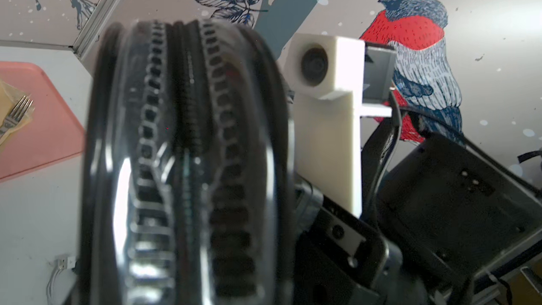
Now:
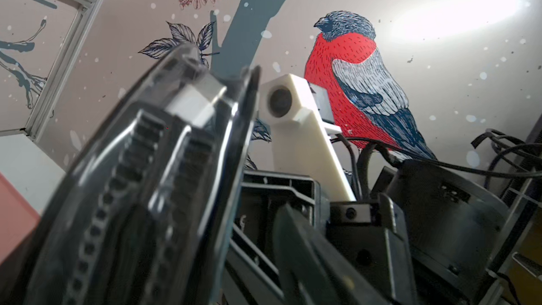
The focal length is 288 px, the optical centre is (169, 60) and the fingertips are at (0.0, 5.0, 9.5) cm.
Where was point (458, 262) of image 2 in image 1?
[451, 249]
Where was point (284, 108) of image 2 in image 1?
[317, 74]
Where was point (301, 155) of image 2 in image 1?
[319, 138]
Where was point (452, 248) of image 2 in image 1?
[449, 235]
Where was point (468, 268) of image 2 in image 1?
[462, 259]
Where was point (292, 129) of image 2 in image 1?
[320, 105]
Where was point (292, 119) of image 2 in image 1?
[323, 97]
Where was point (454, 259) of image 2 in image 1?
[447, 246]
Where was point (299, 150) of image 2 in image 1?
[319, 132]
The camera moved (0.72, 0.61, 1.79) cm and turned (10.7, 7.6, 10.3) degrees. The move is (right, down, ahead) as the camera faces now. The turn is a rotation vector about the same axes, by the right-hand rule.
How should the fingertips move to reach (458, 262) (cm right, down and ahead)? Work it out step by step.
Same point in image 1: (451, 249)
Lens distortion: small, but non-square pixels can throw off triangulation
Estimated depth ~ 17.0 cm
Right of the camera ~ 17.1 cm
Down from the camera ~ 11.2 cm
Offset = (right, down, depth) - fingertips = (17.1, 11.2, 17.0) - (0.0, 5.0, 9.5) = (17.1, 6.2, 7.5) cm
Between the fingers? no
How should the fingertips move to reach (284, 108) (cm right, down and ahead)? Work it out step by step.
Same point in image 1: (317, 74)
Lens distortion: small
Without the rotation = (317, 74) rotated by (-10.7, -7.6, -10.3) degrees = (279, 104)
Disparity in x = 279 - 284 = -5 px, too small to triangulate
Estimated depth ~ 20.3 cm
Right of the camera ~ 8.1 cm
Down from the camera ~ 3.1 cm
Offset = (right, down, depth) - fingertips = (8.1, 3.1, 20.3) - (0.0, 5.0, 9.5) = (8.1, -1.9, 10.8) cm
Between the fingers? no
